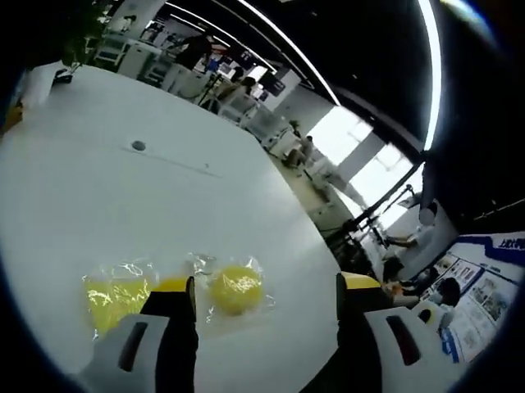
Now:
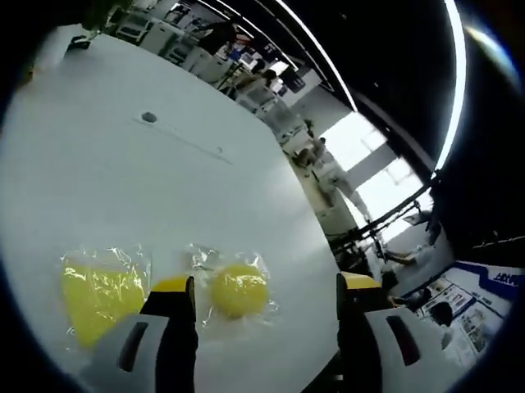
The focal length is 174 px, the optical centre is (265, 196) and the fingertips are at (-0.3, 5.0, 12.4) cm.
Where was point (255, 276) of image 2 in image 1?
[251, 276]
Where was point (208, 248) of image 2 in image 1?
[206, 256]
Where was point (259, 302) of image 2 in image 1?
[256, 299]
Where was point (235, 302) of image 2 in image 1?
[234, 301]
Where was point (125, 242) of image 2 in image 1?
[133, 256]
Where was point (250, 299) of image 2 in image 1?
[248, 297]
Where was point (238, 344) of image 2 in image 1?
[238, 340]
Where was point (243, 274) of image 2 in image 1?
[239, 275]
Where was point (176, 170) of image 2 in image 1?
[170, 190]
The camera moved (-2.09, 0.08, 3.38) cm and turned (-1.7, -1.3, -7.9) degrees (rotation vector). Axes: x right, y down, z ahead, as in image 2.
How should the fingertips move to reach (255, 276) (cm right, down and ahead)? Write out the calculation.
In image 1: (251, 276)
Lens distortion: too large to triangulate
Depth ≈ 23.8 cm
Right of the camera ≈ -1.5 cm
Down from the camera ≈ 11.8 cm
From the fingertips = (right, down, depth) - fingertips = (-1.5, 11.8, 23.8) - (-0.3, 5.0, 12.4) = (-1.2, 6.8, 11.4) cm
Between the fingers? no
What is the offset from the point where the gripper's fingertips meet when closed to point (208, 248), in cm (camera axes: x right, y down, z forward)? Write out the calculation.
In image 1: (206, 256)
Lens distortion: small
Corrected for the turn = (206, 256) rotated by (1.7, 1.3, 7.9) degrees = (204, 242)
Disparity in y = 242 - 248 = -6 px, too small to triangulate
Depth ≈ 25.2 cm
Right of the camera ≈ -9.0 cm
Down from the camera ≈ 8.1 cm
From the fingertips = (right, down, depth) - fingertips = (-9.0, 8.1, 25.2) - (-0.3, 5.0, 12.4) = (-8.7, 3.1, 12.8) cm
Between the fingers? no
